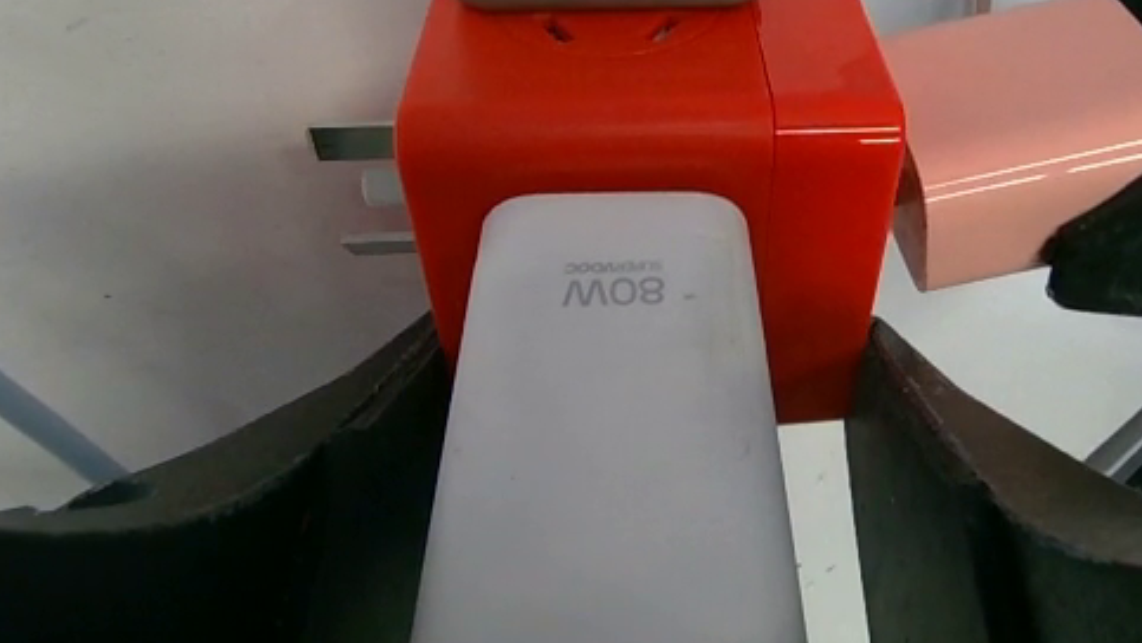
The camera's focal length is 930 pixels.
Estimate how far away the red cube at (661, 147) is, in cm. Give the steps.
Real size ≈ 5.9 cm
Opposite edges: (400, 103), (897, 188)
Size in the image = √((897 − 400)² + (188 − 103)²) = 504 px
Distance from the camera = focal length × real size ÷ size in the image = 930 × 5.9 ÷ 504 = 10.9 cm
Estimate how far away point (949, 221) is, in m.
0.130
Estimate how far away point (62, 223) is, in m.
0.133
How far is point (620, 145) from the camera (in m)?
0.105
